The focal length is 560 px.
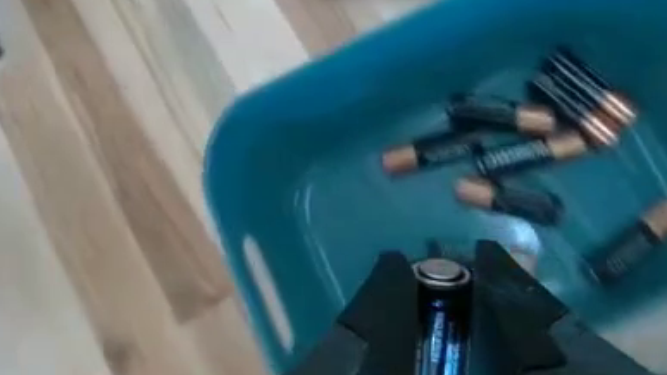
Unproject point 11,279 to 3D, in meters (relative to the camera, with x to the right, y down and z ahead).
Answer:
(-0.177, 0.051, 0.316)

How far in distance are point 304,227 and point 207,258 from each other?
5.7 cm

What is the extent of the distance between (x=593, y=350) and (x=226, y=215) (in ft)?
0.553

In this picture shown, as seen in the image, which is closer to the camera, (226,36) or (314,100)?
(314,100)

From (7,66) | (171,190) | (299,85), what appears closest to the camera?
(299,85)

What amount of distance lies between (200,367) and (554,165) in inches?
7.98

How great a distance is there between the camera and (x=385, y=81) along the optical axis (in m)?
0.242

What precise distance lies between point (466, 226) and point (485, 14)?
3.97 inches

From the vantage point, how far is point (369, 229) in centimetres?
27.8

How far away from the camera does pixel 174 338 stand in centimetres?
29.1

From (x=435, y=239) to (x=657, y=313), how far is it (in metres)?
0.107

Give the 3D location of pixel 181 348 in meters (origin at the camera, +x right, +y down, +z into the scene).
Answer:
(-0.077, 0.082, 0.289)

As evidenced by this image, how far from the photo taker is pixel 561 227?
259mm

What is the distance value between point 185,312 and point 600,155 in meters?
0.223

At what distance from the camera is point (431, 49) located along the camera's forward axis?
9.09 inches

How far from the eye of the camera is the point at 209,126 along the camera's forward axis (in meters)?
0.309

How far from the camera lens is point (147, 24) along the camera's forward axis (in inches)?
12.97

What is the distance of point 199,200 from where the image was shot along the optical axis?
302 mm

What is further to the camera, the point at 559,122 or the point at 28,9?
the point at 28,9

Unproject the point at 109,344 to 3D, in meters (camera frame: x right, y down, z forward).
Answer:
(-0.117, 0.082, 0.297)

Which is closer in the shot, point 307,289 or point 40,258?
point 307,289

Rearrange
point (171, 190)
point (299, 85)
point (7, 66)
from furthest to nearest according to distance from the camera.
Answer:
point (7, 66), point (171, 190), point (299, 85)

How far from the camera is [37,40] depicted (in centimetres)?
34.2
